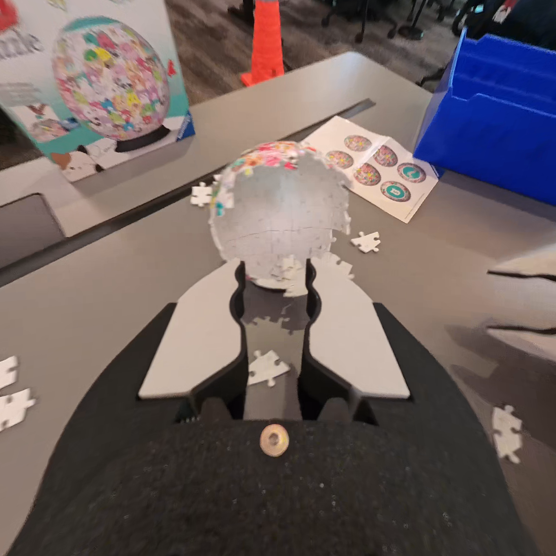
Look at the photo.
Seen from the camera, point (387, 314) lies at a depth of 3.4in.
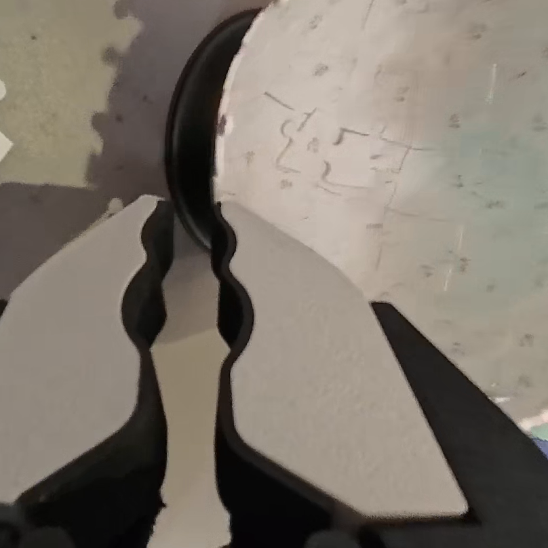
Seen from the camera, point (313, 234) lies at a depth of 7.1in.
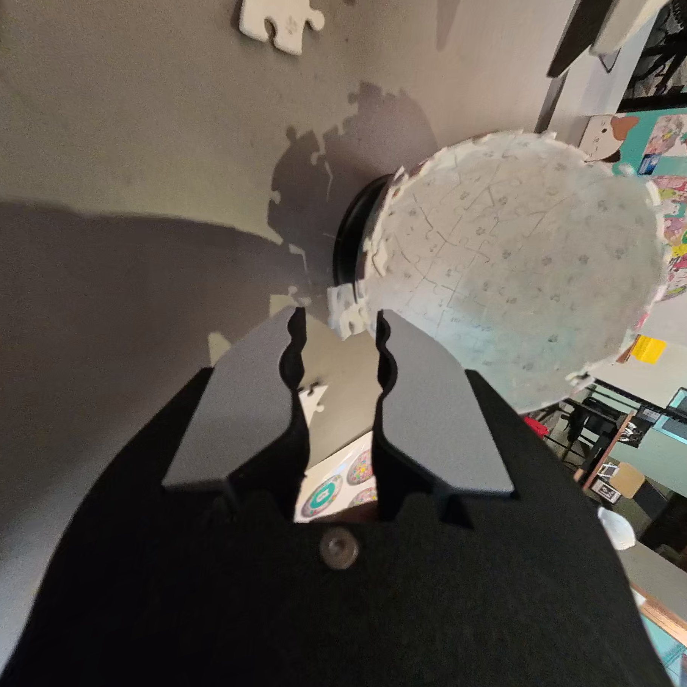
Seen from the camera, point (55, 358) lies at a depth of 4.4in.
